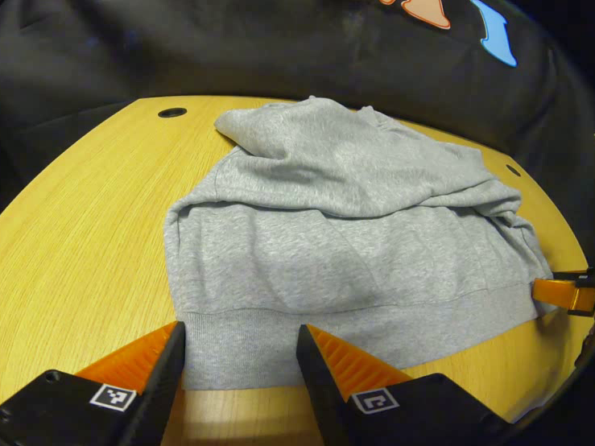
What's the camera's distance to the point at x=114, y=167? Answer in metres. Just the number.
0.245
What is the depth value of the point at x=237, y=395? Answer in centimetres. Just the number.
11.1
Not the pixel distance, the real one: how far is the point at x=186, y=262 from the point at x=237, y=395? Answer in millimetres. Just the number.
104
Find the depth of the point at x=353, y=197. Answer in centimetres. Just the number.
22.2
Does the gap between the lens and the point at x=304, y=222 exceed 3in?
Yes
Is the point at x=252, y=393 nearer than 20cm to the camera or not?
Yes
